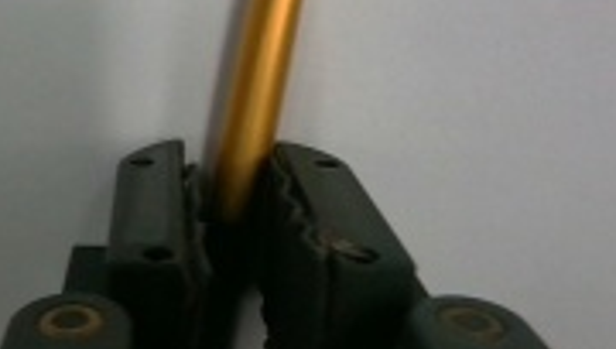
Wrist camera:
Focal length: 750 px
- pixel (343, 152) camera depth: 109 millimeters
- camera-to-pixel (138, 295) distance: 69 millimeters
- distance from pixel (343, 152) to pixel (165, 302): 46 millimeters
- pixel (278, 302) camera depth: 88 millimeters
